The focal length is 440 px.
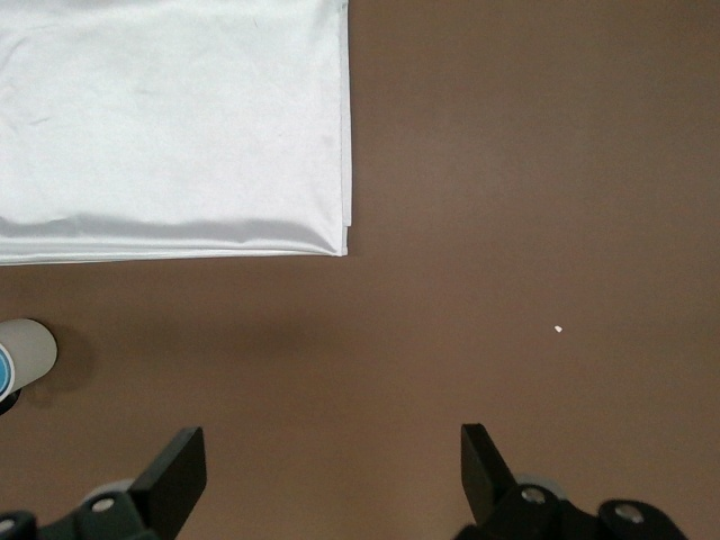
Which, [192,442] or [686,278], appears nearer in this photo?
[192,442]

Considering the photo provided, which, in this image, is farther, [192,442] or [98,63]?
[98,63]

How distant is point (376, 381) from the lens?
0.598 meters

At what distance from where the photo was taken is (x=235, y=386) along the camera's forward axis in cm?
59.9

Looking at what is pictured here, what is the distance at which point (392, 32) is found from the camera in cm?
54.3

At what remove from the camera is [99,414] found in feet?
1.984

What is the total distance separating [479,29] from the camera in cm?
54.3

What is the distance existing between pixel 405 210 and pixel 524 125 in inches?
7.39

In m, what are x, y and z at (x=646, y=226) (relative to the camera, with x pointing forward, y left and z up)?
(0.573, -0.377, 0.060)

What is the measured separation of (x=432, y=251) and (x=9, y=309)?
57.9cm

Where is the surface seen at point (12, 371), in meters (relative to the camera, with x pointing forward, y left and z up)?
(0.508, 0.412, -0.118)

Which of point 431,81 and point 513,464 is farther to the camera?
point 513,464

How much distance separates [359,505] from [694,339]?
0.521 m

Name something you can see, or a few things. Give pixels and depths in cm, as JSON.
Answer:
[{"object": "mug", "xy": [21, 350], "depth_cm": 52.8}, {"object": "cloth", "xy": [170, 123], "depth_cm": 55.7}]

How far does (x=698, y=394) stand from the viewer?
0.601 meters

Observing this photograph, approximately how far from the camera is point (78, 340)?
1.943 ft

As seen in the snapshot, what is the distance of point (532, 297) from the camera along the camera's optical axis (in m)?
0.585

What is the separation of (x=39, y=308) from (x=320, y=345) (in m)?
0.385
